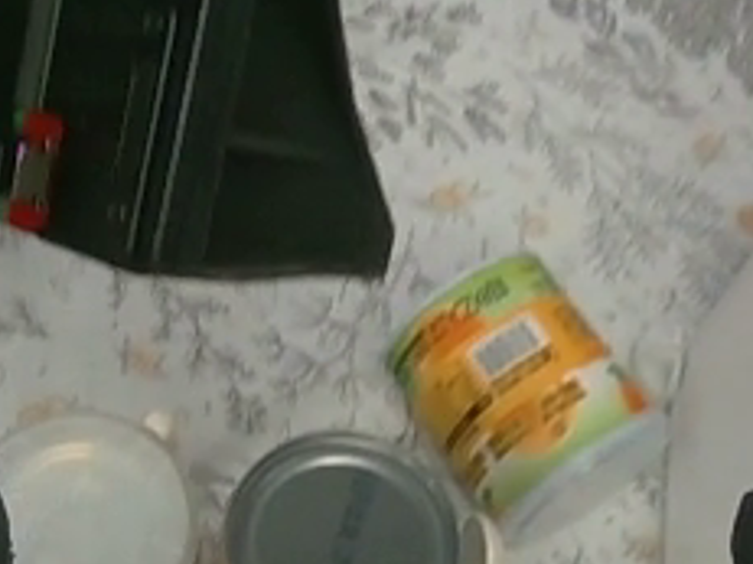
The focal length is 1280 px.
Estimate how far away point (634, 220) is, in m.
0.579
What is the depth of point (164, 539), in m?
0.340
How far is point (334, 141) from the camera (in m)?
0.246
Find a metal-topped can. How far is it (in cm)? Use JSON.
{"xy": [350, 546], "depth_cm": 34.6}
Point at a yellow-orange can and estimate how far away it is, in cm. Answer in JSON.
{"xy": [516, 386], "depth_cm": 45.4}
